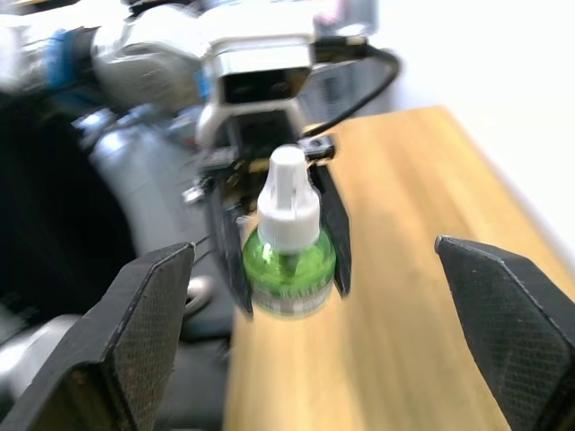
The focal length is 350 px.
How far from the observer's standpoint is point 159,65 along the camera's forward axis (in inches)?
9.42

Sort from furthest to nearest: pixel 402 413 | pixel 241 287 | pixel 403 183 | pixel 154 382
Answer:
pixel 403 183 > pixel 402 413 > pixel 241 287 > pixel 154 382

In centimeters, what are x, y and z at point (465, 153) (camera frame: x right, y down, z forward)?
(21.7, -7.5, 42.6)

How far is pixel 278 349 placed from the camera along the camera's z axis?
0.897 feet

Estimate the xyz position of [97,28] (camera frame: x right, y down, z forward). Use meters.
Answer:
(-0.138, -0.135, 0.252)

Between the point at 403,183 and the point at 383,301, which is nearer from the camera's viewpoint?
the point at 383,301

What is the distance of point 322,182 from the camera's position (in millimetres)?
193

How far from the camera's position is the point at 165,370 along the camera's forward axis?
7.8 cm

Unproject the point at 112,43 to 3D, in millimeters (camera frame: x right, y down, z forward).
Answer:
(-118, -115, 234)

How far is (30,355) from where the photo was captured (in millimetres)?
297

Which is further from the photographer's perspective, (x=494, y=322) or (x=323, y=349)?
(x=323, y=349)

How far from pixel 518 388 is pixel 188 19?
262mm

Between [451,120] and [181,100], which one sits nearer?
[181,100]

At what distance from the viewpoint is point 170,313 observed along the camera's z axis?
8.1 centimetres

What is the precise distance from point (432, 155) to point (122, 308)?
1.415 ft

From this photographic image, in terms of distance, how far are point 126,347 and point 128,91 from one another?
24.4 cm

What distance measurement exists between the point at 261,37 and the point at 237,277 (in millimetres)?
101

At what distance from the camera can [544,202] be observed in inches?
13.58

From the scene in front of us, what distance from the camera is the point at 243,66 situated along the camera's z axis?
0.479 ft

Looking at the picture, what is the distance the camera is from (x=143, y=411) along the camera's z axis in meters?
0.066

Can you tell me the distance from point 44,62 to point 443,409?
37.0 cm

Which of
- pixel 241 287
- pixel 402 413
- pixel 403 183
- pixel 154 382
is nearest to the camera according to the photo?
pixel 154 382

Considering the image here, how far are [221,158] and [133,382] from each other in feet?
0.453
